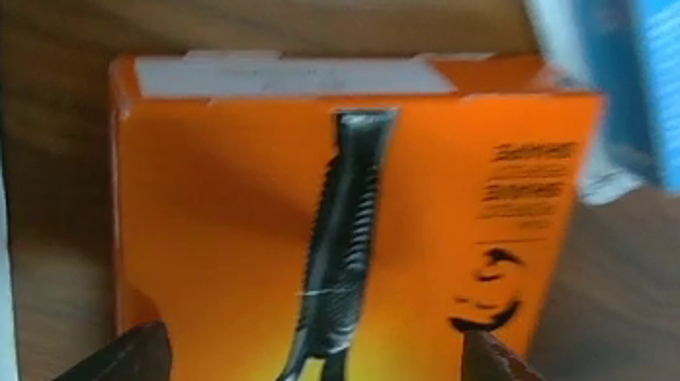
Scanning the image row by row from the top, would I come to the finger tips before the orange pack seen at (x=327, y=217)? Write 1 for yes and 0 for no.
0.
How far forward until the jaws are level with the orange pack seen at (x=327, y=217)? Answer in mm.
~19 mm.
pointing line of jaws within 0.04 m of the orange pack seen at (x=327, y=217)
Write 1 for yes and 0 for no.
1
